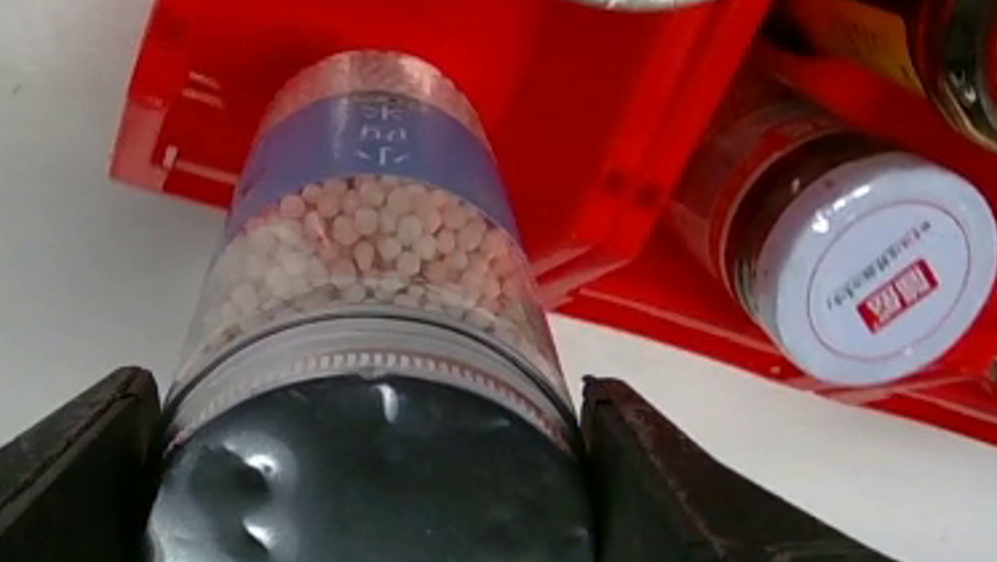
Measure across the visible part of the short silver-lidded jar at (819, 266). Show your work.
True size ≈ 5.6 cm
Edge pixels: (780, 345), (882, 142)
Apparent size = √((882 − 780)² + (345 − 142)²) = 227 px
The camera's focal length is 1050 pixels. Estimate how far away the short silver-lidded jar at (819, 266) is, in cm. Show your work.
Distance = focal length × true size ÷ apparent size = 1050 × 5.6 ÷ 227 = 25.9 cm
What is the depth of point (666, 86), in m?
0.25
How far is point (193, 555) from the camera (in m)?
0.12
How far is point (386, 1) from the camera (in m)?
0.30
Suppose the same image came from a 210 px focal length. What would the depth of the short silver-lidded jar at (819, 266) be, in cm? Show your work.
Distance = focal length × true size ÷ apparent size = 210 × 5.6 ÷ 227 = 5.2 cm
